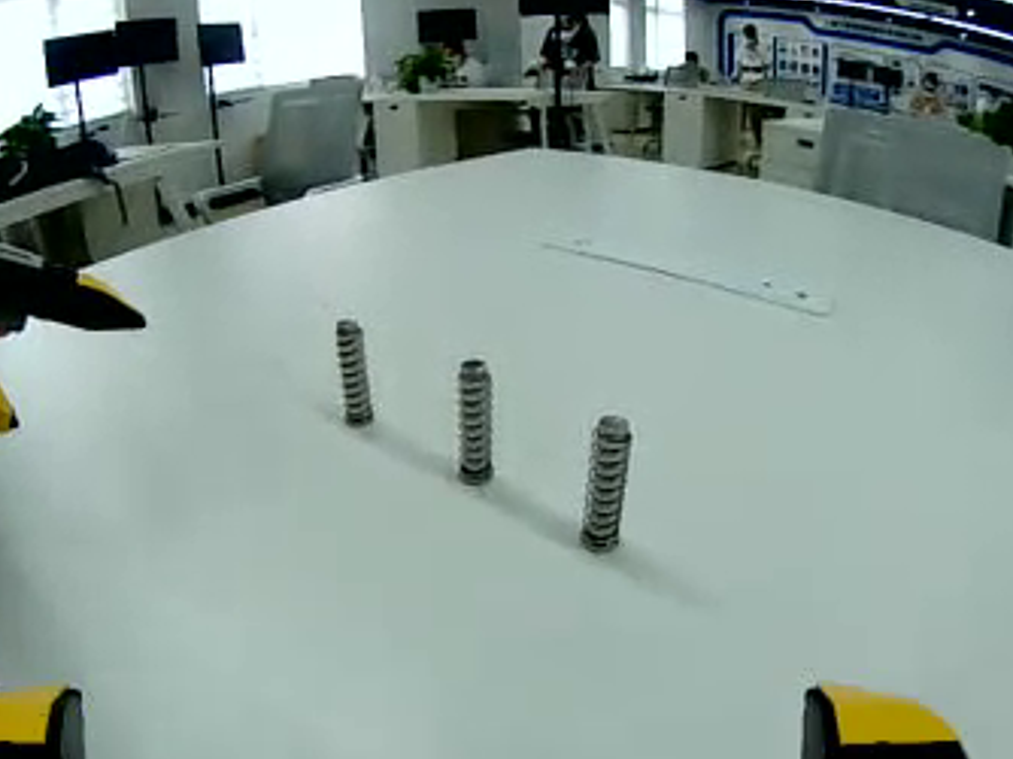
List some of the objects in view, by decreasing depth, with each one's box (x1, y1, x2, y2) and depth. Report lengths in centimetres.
black monitor: [419, 9, 479, 49], 534.2 cm
white desk: [664, 85, 786, 167], 453.5 cm
black monitor: [197, 24, 246, 67], 412.1 cm
green potted plant: [397, 49, 458, 94], 409.8 cm
white desk: [367, 85, 658, 176], 382.8 cm
black monitor: [115, 18, 179, 67], 364.3 cm
black monitor: [42, 30, 121, 88], 323.7 cm
gray mesh chair: [185, 79, 364, 222], 241.7 cm
gray mesh chair: [892, 118, 1013, 240], 94.5 cm
metal spring: [337, 319, 373, 425], 33.1 cm
metal spring: [458, 358, 494, 486], 27.9 cm
metal spring: [579, 416, 631, 553], 23.3 cm

